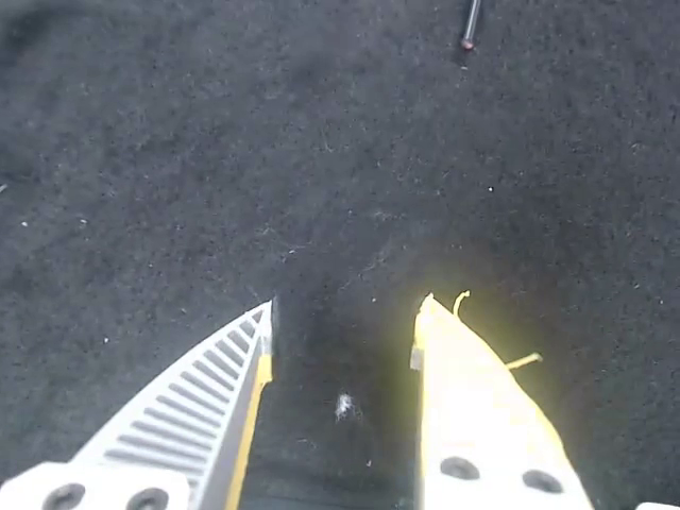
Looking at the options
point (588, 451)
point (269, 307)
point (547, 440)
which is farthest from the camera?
point (588, 451)

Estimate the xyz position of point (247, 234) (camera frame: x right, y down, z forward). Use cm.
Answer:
(-2.4, -0.4, 14.2)

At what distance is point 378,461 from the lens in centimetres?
15.2

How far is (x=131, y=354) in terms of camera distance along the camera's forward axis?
140 millimetres

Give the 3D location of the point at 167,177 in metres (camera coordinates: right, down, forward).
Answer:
(-0.045, -0.020, 0.138)

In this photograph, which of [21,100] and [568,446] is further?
[568,446]

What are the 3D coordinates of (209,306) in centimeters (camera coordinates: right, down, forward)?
(-3.4, 1.7, 14.2)

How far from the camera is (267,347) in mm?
110

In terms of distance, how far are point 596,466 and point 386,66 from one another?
148mm

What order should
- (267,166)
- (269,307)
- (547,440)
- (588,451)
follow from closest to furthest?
(547,440), (269,307), (267,166), (588,451)

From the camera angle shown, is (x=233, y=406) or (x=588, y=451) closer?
(x=233, y=406)

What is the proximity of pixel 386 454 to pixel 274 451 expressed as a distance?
1.37 inches

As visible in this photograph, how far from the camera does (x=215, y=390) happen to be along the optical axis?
0.091 metres

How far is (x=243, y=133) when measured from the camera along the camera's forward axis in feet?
0.457

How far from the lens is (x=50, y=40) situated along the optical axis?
0.433 feet

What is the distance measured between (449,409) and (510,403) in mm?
12

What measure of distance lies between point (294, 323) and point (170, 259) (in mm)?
41

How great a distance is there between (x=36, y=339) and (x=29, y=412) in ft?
0.070

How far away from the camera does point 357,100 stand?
0.142 meters

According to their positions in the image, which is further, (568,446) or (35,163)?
(568,446)

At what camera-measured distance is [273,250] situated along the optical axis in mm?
143

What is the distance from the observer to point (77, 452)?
14.0cm

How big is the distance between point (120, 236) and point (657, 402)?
18.1cm
